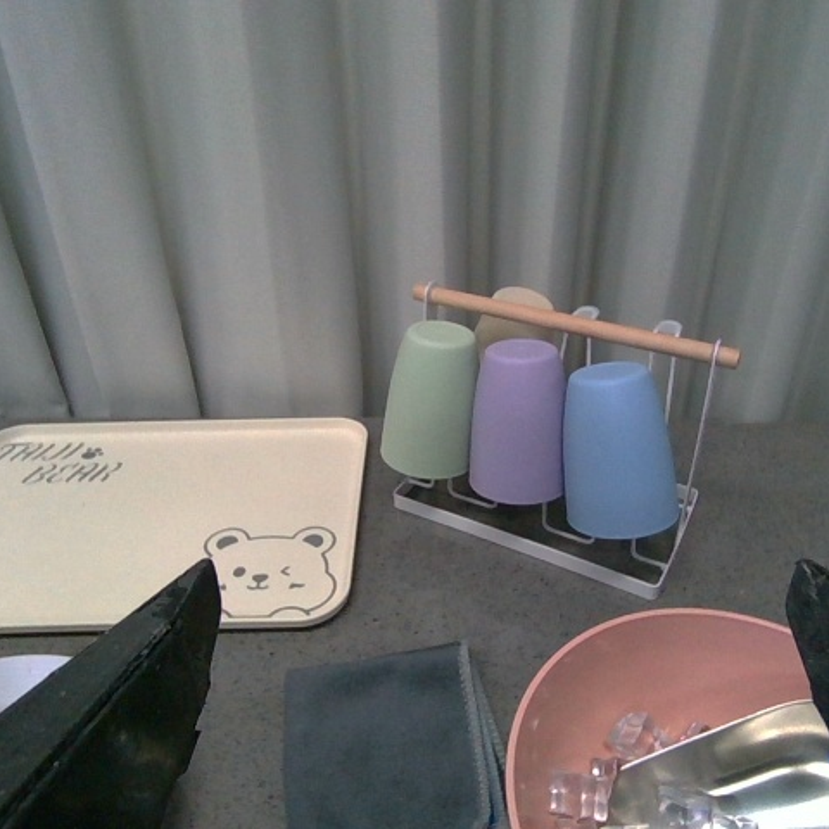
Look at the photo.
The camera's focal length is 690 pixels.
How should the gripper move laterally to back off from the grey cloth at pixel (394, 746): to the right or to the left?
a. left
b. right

b. right

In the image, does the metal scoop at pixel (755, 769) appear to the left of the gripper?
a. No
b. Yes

a. No

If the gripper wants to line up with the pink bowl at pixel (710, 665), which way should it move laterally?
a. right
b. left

a. right

